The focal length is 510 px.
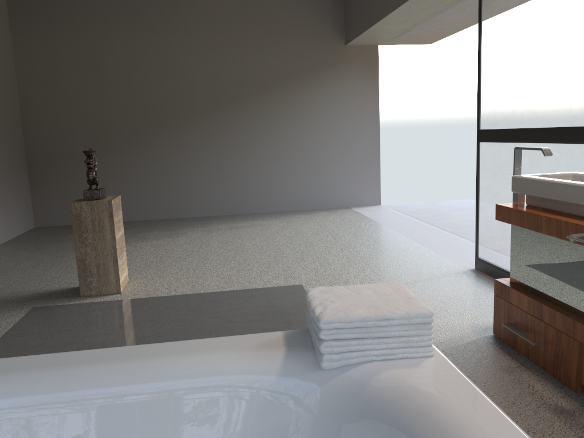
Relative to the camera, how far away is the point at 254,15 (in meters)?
6.94

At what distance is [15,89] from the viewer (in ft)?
21.6

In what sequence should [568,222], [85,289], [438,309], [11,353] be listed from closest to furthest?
[568,222]
[11,353]
[438,309]
[85,289]

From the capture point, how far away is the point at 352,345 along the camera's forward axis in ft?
4.37

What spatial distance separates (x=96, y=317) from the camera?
10.6 ft

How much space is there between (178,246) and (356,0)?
12.6 ft

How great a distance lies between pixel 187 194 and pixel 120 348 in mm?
5786

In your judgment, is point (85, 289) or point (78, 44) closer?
point (85, 289)

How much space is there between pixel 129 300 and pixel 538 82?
4491mm

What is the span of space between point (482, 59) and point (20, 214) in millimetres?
6109

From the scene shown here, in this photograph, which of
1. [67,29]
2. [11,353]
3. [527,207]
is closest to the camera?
[527,207]

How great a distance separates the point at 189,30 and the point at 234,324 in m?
5.05

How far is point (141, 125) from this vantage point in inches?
273

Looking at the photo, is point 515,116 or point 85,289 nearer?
point 85,289

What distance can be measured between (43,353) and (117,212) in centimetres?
130

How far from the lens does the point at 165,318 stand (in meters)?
3.18

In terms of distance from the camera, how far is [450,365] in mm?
1298

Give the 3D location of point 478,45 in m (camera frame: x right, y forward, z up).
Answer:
(1.37, 3.71, 1.23)

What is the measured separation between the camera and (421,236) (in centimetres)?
524

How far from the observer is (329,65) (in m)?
7.19

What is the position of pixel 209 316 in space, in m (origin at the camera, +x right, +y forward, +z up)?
(-0.52, 3.17, -0.65)

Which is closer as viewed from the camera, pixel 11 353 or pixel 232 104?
pixel 11 353

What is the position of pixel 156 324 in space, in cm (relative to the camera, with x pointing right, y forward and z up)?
(-83, 309, -67)
